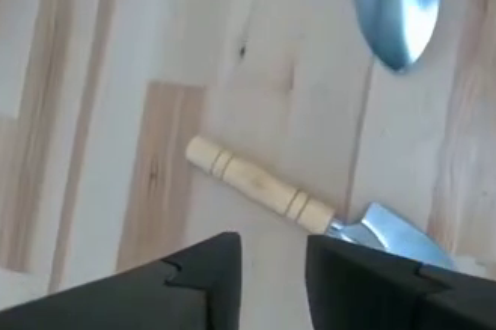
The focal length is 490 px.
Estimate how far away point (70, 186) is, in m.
0.315
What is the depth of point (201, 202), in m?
0.296
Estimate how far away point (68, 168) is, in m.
0.316
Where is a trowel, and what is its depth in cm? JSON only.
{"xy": [383, 231], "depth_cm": 27.2}
